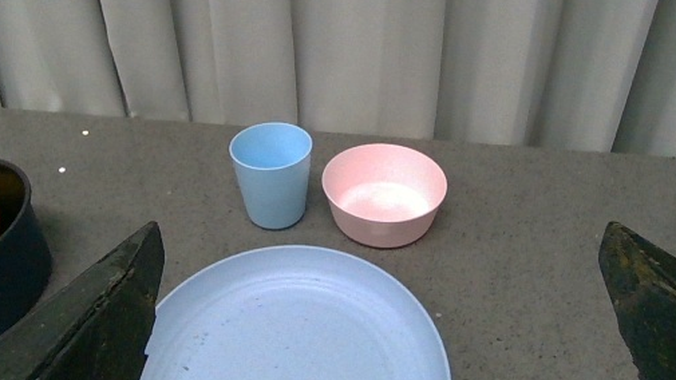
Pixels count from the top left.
The axial distance from the jaws to the plate seen at 299,344 is 183 millimeters.
To aim the arm at the plate seen at 299,344, jog it 30 millimeters left and 278 millimeters down.
